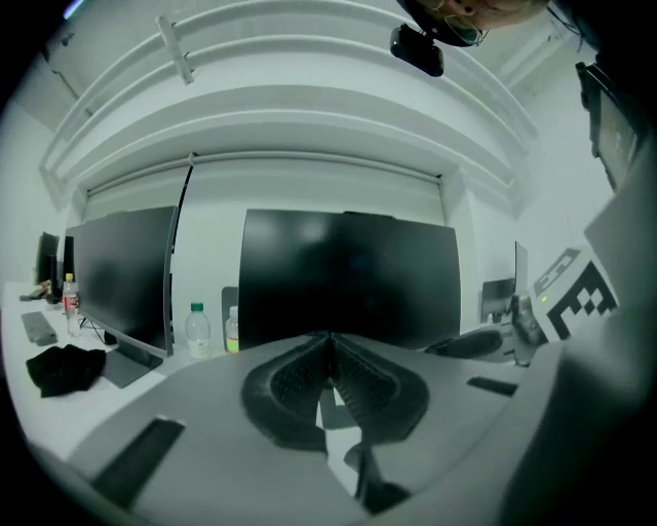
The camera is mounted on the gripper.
**Please give distance of the surface at 239,186 from the surface at 350,132. (in cm) No need to be exact.**
67 cm

**What's the range from the camera to the surface at 409,296 in cm? No need to be exact.**
31 cm

**what depth is the surface at 452,189 at
(in cm) No need to be exact.**
86 cm

**farther from camera: the surface at 350,132 or the surface at 408,304?**
The surface at 350,132

